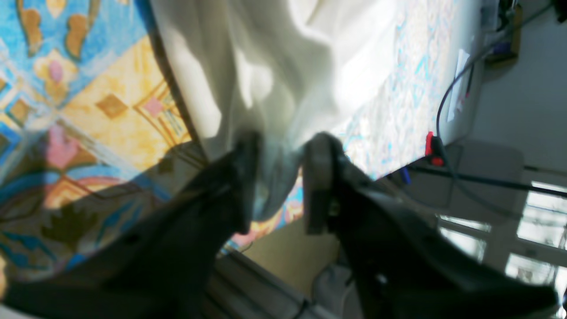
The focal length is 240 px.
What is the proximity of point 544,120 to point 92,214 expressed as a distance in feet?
7.329

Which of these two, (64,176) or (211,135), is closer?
(64,176)

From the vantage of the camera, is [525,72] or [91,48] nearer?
[91,48]

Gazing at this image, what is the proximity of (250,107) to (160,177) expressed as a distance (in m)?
0.056

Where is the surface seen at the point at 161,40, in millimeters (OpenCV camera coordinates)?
(-55, -53, 105)

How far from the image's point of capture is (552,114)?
147.7 cm

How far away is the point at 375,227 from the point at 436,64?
0.580 metres

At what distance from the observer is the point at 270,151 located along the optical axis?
0.112 meters

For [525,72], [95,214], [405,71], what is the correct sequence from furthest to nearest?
[525,72], [405,71], [95,214]

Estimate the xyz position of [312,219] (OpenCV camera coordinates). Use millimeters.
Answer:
(9, 23, 95)

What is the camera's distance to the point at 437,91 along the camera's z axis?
0.576m

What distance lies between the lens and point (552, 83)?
4.745 feet

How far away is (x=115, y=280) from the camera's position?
4.9 centimetres

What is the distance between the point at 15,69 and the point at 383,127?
0.347 m

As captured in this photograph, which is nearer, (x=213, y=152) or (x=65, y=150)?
(x=65, y=150)

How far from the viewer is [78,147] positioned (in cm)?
9.0

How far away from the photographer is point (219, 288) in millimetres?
251

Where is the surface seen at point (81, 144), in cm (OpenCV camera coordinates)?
(-7.9, -0.7, 9.1)

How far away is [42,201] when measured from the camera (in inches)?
3.38

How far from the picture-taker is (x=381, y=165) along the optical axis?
363 millimetres

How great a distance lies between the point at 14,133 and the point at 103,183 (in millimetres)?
32

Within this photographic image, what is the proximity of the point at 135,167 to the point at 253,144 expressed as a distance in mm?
54

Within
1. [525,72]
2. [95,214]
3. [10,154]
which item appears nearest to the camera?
[10,154]
